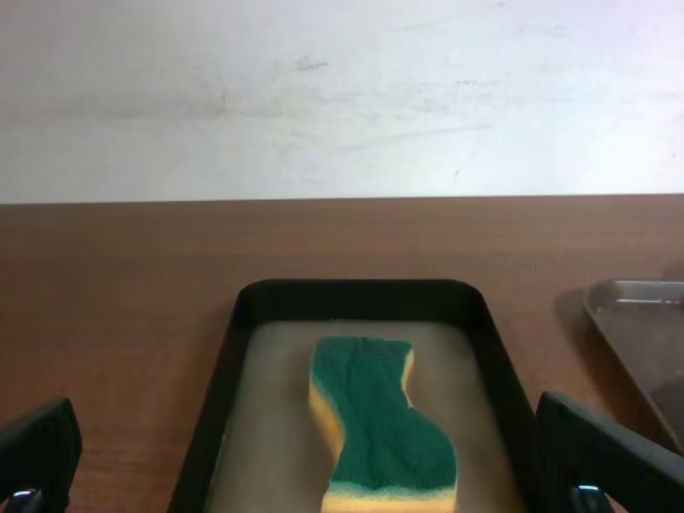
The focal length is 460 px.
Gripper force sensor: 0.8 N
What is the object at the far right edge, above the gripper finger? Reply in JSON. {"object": "metal tray"}
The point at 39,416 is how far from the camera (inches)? 3.1 in
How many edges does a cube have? Twelve edges
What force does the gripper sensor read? The gripper force sensor reads 0.8 N.
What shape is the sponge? Wavy, with a narrowed waist
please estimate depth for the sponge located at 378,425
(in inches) 10.4 in
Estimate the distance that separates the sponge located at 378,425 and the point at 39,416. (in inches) 8.3 in
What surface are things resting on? They are resting on a brown, wood-like tabletop.
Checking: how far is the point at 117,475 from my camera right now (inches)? 10.5 in
